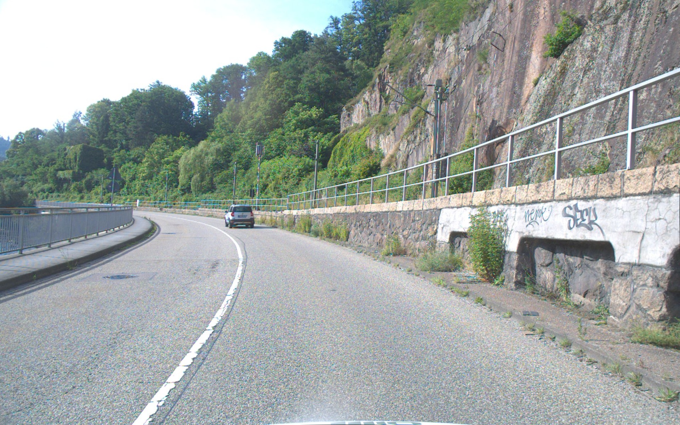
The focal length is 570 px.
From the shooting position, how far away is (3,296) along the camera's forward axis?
410 inches

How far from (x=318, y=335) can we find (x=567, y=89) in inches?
912

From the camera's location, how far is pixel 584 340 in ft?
20.6

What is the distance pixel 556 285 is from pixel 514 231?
1344 millimetres

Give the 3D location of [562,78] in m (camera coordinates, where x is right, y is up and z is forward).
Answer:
(10.48, 6.03, 27.65)

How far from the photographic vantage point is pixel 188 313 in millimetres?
8677

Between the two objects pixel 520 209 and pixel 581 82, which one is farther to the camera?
pixel 581 82

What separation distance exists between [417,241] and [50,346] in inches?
467

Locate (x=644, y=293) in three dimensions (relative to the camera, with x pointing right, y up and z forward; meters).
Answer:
(3.48, -0.94, 6.66)

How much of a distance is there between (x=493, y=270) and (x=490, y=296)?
4.98ft

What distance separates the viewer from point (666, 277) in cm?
628

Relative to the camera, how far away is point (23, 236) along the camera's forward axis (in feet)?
51.2

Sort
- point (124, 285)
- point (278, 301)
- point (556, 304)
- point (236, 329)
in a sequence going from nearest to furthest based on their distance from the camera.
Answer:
1. point (236, 329)
2. point (556, 304)
3. point (278, 301)
4. point (124, 285)

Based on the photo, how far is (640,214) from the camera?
22.8 feet

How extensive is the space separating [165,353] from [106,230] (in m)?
22.6

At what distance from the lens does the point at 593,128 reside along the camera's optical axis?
22.8 meters

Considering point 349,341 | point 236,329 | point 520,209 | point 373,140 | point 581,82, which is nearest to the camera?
point 349,341

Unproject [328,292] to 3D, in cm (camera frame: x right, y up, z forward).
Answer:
(-32, -149, 1071)

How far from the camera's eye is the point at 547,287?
966 cm

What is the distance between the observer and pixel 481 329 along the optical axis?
7.36 meters

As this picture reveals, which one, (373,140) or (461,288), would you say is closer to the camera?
(461,288)

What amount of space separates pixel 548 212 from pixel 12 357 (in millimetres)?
7662

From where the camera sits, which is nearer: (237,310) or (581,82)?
(237,310)
